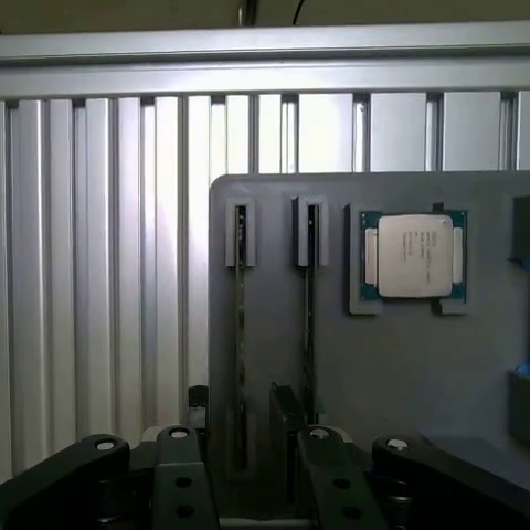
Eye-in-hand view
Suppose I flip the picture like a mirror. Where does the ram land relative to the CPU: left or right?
right
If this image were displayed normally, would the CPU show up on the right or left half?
right
